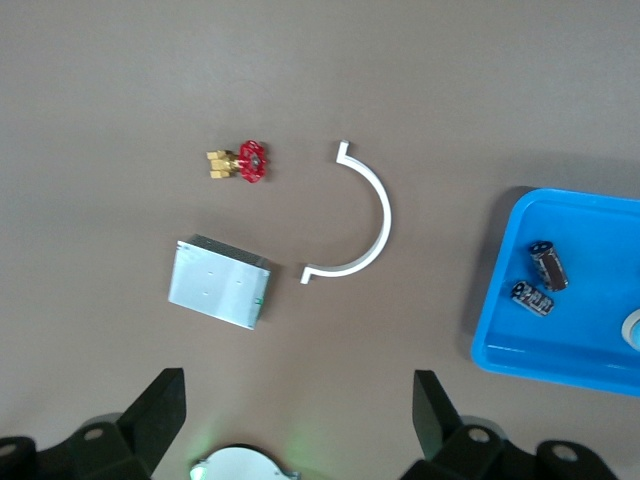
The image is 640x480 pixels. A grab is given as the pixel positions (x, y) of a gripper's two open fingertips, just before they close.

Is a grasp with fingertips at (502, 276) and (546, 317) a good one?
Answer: Yes

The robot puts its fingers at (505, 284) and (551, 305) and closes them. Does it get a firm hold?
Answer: Yes

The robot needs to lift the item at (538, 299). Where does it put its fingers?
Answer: [[502, 297], [553, 295]]

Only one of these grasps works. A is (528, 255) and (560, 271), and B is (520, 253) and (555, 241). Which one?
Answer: B

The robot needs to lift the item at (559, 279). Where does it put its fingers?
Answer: [[525, 270], [563, 255]]

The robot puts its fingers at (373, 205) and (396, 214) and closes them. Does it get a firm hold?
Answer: Yes

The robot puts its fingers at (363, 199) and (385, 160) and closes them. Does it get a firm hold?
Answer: Yes

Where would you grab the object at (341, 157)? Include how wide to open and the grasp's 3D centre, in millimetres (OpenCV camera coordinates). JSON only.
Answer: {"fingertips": [[372, 227], [394, 234]], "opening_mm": 32, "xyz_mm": [81, -17, 518]}

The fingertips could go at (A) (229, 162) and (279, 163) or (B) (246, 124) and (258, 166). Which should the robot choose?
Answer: A

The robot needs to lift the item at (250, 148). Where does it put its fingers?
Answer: [[246, 129], [261, 191]]

